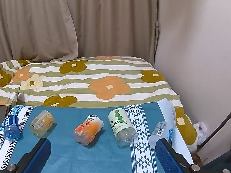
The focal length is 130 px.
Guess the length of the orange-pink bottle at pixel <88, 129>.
97 mm.
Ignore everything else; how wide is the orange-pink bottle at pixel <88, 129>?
54 mm.
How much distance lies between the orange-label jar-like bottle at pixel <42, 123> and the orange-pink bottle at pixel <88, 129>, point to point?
154 mm.
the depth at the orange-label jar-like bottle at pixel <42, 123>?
381 mm.
